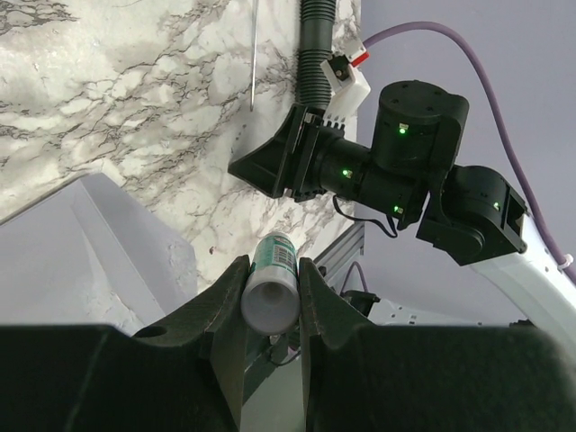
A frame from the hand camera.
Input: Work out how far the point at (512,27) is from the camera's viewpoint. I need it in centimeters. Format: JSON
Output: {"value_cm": 58}
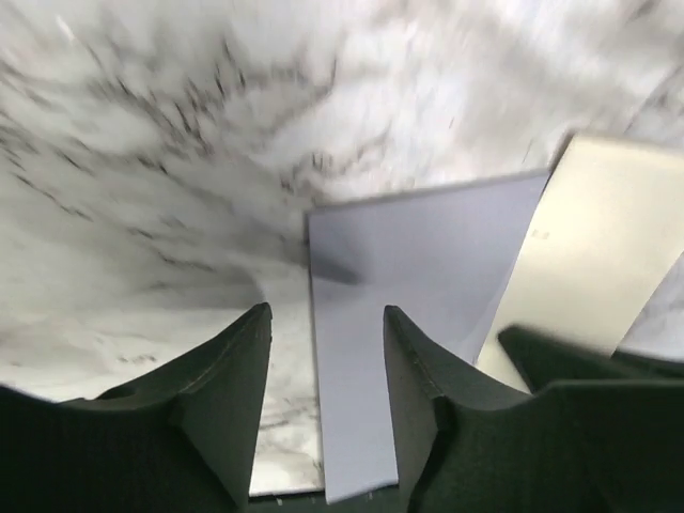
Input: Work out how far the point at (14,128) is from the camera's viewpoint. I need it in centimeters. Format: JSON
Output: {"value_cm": 10}
